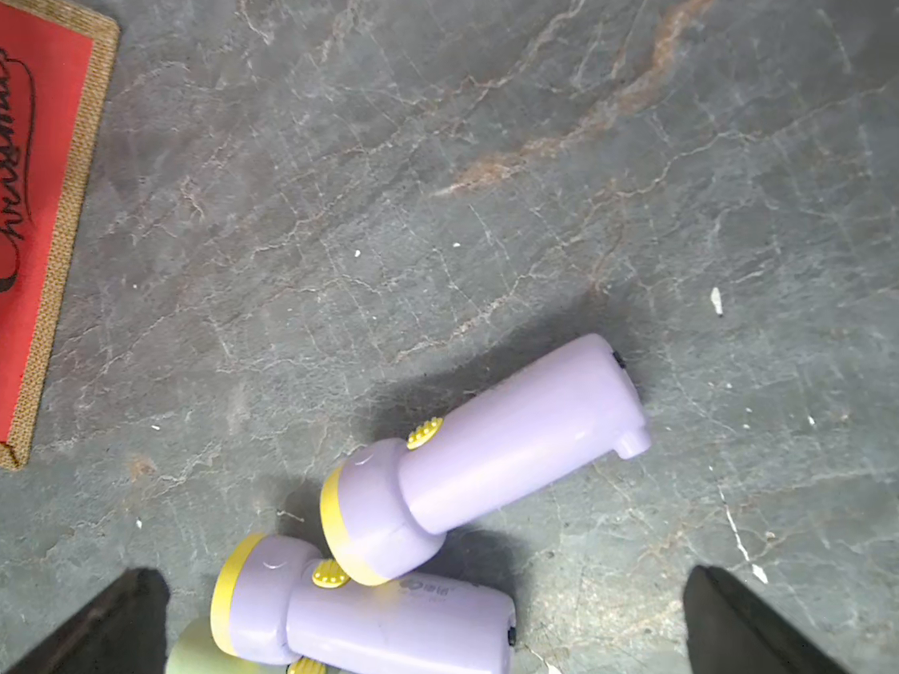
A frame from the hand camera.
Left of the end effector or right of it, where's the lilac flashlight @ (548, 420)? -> right
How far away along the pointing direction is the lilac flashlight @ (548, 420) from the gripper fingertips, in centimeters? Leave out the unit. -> 7.8
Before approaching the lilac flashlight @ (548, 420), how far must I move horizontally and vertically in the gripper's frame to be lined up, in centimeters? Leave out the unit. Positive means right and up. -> 3.8, -2.7
